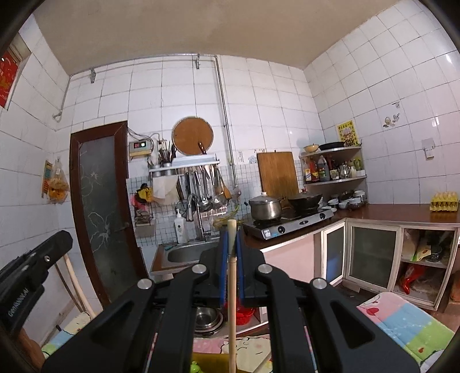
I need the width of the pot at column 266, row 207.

roughly 0.22 metres

